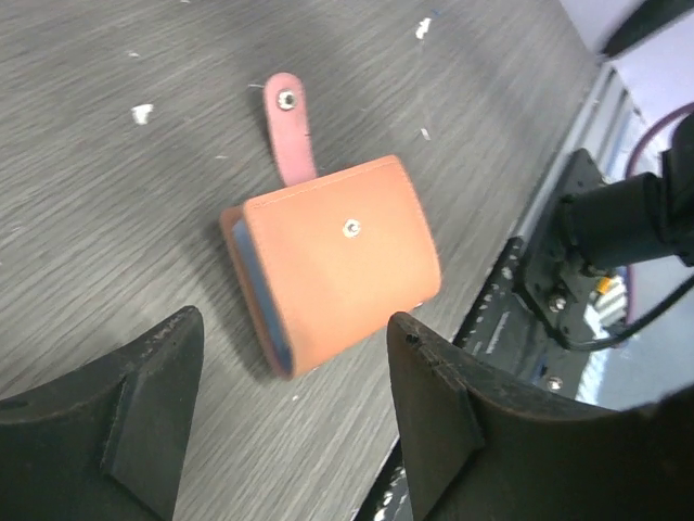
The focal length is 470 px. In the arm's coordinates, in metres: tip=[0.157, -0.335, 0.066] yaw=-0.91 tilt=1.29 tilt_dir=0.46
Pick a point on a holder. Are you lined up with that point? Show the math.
Holder: at (292, 337)
Spot straight below the gripper: (222, 345)
Error right in the picture: about 0.017 m
Error up in the picture: about 0.001 m
Picture right, in the arm's axes = (cos(yaw), sin(yaw)) = (cos(-0.91), sin(-0.91)) = (0.614, -0.790)
Picture up, in the arm's axes = (-sin(yaw), cos(yaw)) = (0.790, 0.614)
Move = error right * picture right + error up * picture up = 0.017 * (0.614, -0.790) + 0.001 * (0.790, 0.614) = (0.011, -0.013) m
Target = tip + move = (0.157, -0.335) + (0.011, -0.013) = (0.168, -0.348) m
Distance to move = sqrt(0.011^2 + (-0.013)^2) = 0.017 m
Lined up (within 0.02 m)? 0.017 < 0.02, so yes
